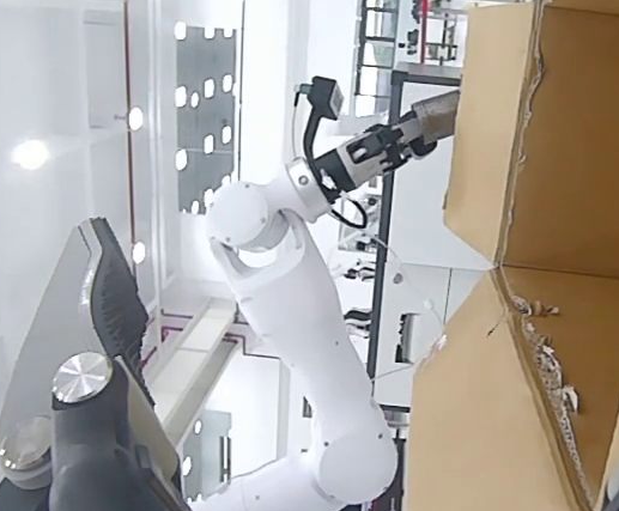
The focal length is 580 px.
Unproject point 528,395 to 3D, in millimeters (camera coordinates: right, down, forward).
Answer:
(120, 82, 321)

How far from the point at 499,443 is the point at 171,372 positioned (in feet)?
18.955

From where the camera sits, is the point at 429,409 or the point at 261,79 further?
the point at 261,79

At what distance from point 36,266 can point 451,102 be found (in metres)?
4.903

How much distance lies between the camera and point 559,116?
438 millimetres

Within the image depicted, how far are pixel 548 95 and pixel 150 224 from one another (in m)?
5.804

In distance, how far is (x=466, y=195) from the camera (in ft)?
1.864

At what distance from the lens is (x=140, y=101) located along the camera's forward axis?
558.1cm

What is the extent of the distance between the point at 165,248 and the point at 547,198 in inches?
233.17

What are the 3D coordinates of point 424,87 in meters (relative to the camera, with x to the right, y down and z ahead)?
(0.189, -0.257, 0.938)

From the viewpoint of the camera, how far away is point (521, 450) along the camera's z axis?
0.972ft

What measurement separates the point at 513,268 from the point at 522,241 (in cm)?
2.5

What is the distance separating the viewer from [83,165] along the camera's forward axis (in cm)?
521.9

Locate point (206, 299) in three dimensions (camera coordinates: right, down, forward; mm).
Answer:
(-1032, 544, 6329)

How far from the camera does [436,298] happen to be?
1.060 meters

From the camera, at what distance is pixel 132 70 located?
546.7 cm

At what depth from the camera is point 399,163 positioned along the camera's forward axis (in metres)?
0.681

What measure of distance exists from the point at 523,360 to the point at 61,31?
512.9 centimetres

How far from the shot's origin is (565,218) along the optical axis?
0.472 meters
